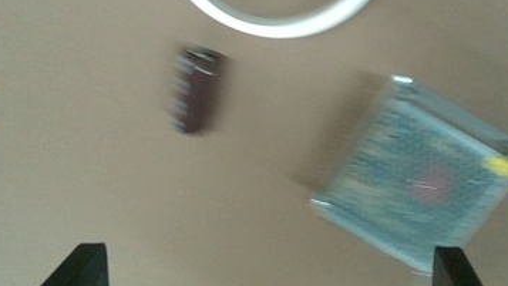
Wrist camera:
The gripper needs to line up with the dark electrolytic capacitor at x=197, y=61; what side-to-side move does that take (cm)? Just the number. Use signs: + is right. -6.9
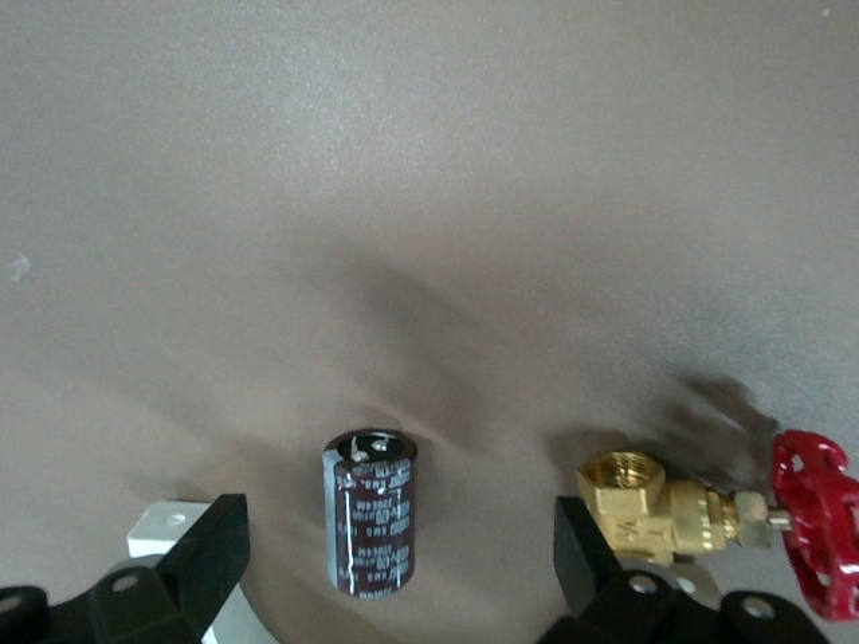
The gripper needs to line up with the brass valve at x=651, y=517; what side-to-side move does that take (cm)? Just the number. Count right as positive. 7.6
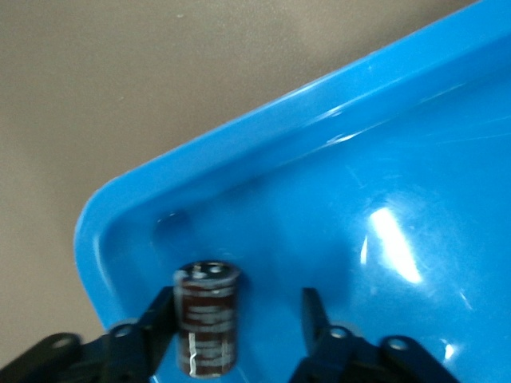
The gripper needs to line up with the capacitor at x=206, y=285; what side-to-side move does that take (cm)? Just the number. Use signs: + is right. -1.2
